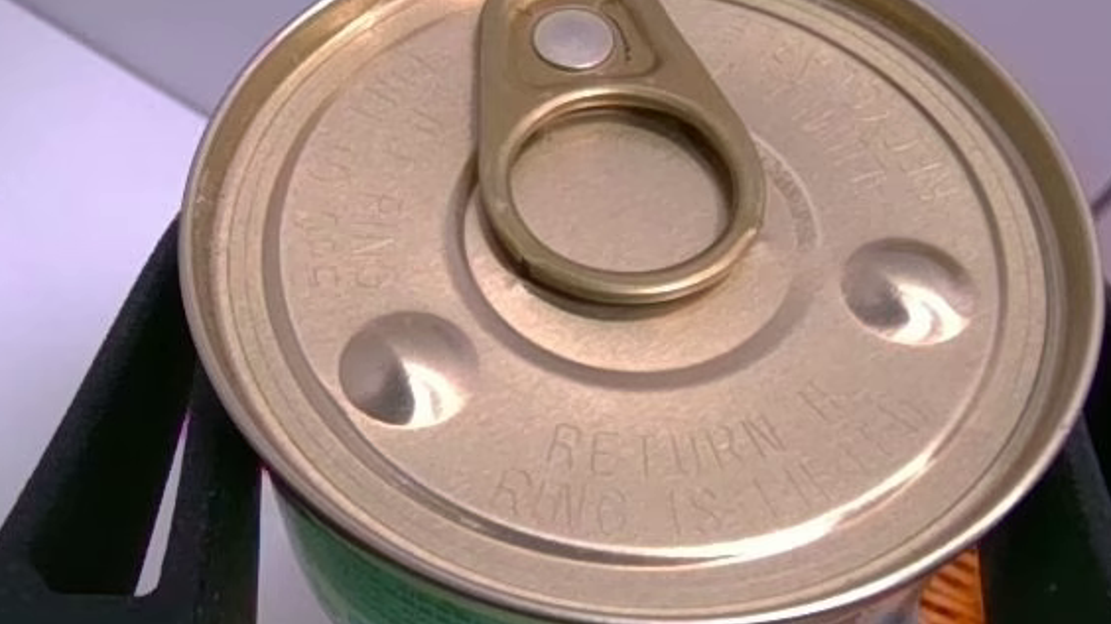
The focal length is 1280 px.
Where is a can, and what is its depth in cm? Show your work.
Pixel: (647, 292)
Edge pixels: (278, 496), (1040, 116)
Apparent size = √((1040 − 278)² + (496 − 116)²) = 851 px
Real size ≈ 6.8 cm
Depth = focal length × real size ÷ apparent size = 1280 × 6.8 ÷ 851 = 10.2 cm
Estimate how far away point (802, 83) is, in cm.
10.8
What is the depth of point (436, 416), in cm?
9.0
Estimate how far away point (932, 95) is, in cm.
10.7
